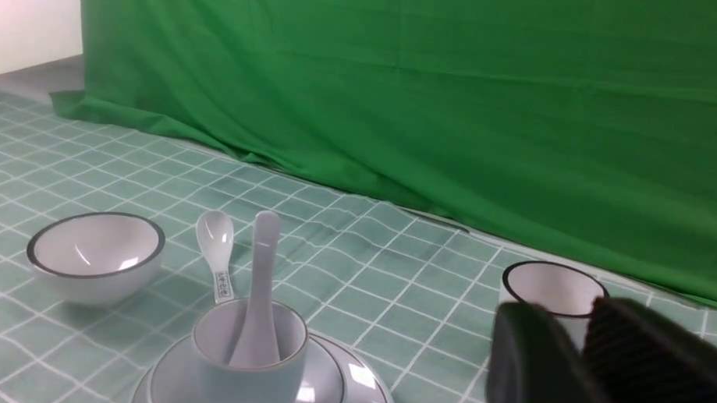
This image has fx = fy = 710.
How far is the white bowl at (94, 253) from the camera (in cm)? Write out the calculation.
Real size ≈ 10.7 cm
Edges: (28, 258), (161, 258)
Apparent size = 161 - 28 = 133 px
Depth = focal length * real size / apparent size = 710 * 10.7 / 133 = 57.1 cm
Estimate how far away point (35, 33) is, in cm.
214.1
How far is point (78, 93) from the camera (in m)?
1.096
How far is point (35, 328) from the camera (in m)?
0.580
